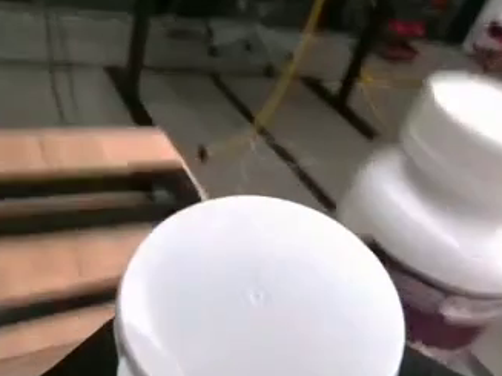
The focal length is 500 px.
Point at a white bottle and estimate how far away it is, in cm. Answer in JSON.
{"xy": [257, 346], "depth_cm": 6.5}
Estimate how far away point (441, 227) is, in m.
0.139
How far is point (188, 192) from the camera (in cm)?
52.8
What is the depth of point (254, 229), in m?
0.075
